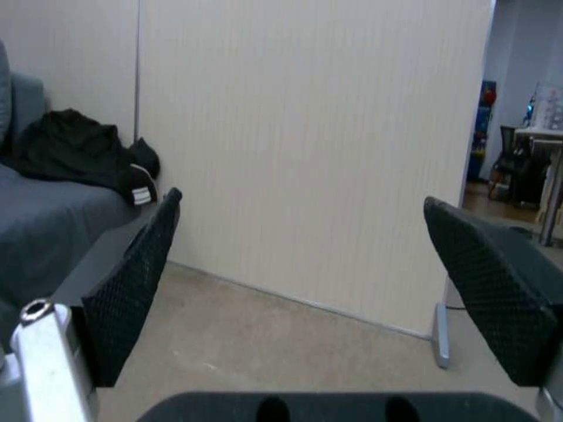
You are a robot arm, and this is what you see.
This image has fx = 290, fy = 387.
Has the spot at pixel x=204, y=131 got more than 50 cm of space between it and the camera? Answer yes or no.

yes

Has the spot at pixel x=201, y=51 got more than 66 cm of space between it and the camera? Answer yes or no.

yes

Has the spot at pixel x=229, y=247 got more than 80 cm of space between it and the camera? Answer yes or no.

yes

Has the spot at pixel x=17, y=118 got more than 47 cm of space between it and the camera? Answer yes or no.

yes

